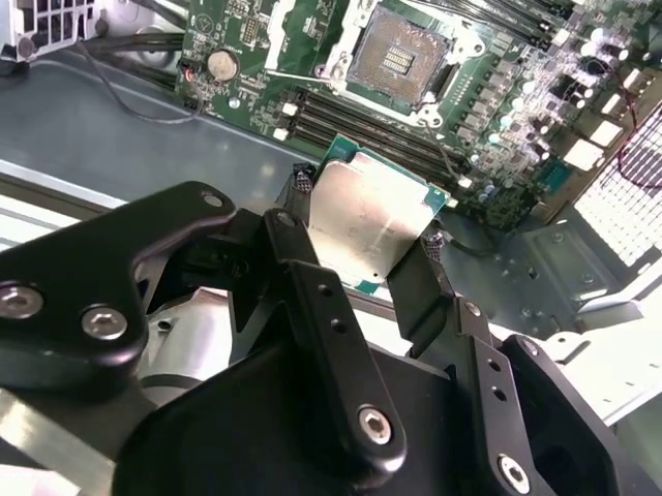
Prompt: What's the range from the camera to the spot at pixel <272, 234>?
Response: Around 108 mm.

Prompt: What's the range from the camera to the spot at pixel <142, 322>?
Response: Around 67 mm.

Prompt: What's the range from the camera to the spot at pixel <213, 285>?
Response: Around 109 mm.

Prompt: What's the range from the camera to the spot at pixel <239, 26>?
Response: Around 277 mm.

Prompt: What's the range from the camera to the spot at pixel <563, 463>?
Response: Around 93 mm.

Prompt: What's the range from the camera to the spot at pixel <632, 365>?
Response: Around 252 mm.

